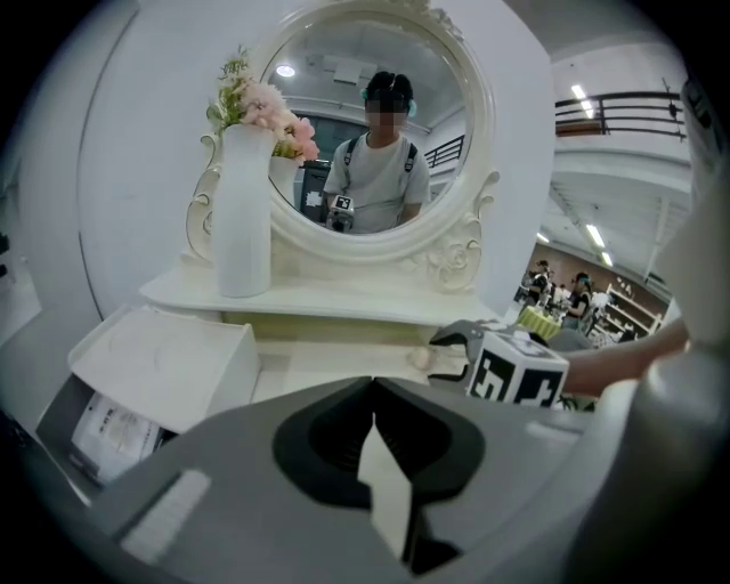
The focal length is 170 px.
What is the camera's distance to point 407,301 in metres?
0.334

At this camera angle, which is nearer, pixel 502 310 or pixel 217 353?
pixel 217 353

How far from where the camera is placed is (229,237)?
0.623 feet

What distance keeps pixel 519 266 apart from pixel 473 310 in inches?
13.45

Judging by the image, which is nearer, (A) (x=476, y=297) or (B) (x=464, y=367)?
(B) (x=464, y=367)

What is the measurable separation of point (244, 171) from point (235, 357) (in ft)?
0.749

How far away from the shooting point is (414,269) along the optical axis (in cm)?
37.5

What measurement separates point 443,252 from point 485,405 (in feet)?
1.180

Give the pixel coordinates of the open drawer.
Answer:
(107, 428)

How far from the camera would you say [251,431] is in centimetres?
3.8

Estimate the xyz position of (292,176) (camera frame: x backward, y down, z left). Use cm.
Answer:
(-32.8, -25.9, 17.1)

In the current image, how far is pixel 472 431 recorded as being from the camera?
1.57 inches

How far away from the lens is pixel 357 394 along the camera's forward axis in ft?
0.285

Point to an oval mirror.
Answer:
(366, 137)

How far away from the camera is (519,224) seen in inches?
16.08

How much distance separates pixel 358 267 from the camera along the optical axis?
13.60 inches

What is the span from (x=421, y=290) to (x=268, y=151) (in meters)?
0.394

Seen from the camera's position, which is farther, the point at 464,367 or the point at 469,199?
the point at 469,199

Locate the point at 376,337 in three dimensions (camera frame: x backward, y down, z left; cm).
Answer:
(-35.6, 9.8, -1.8)
